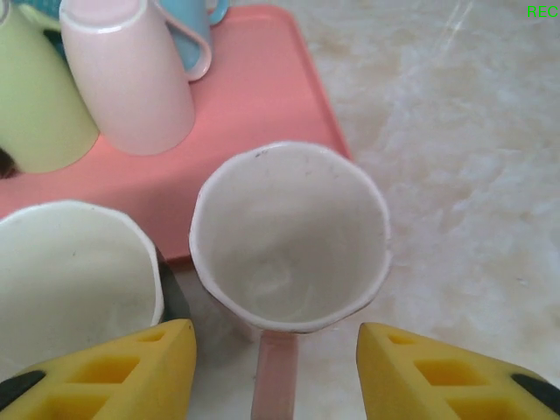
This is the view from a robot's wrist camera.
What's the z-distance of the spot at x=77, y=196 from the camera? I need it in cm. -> 26.4 centimetres.
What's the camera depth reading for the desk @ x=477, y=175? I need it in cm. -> 29.3 centimetres.
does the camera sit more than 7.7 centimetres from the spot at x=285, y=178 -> Yes.
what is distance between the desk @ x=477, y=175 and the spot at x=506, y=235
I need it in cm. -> 5.7 centimetres.
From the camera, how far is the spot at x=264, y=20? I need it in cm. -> 37.0 centimetres.
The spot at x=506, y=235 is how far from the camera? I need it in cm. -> 26.8 centimetres.
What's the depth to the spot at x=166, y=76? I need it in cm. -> 24.2 centimetres.
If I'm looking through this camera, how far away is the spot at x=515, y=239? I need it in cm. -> 26.7 centimetres.
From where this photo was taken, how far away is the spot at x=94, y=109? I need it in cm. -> 24.9 centimetres.
